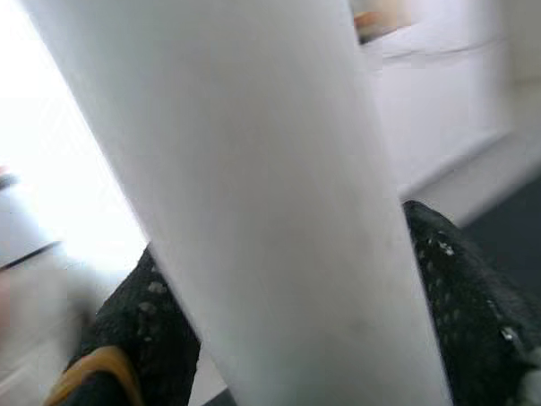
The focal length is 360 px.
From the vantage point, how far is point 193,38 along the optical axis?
4.6 cm

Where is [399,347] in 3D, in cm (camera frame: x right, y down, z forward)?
(2.1, 2.4, 6.0)

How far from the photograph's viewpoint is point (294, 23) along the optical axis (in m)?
0.05

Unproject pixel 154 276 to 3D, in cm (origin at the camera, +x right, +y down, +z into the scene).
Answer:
(-2.2, 1.4, 6.7)

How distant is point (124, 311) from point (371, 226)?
0.04m

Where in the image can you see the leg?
[249,207]

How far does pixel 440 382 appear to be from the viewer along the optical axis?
0.07 m

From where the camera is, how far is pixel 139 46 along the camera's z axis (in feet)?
0.15

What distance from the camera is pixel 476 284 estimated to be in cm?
6.3

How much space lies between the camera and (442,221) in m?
0.08

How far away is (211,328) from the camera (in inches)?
2.39

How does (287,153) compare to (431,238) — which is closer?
(287,153)

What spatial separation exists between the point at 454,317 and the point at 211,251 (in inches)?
1.83

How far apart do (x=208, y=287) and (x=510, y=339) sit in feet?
0.16

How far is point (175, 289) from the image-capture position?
0.207 feet

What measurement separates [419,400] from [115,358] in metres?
0.05
